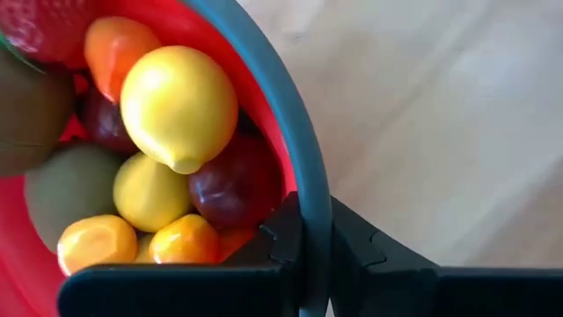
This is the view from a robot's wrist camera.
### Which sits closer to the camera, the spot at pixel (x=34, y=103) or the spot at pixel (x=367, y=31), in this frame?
the spot at pixel (x=34, y=103)

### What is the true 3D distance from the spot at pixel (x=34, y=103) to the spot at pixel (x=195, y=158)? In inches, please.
2.8 inches

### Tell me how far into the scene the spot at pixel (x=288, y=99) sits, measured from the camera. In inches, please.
2.8 inches

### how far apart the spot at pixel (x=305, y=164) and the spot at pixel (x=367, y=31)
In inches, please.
4.0 inches

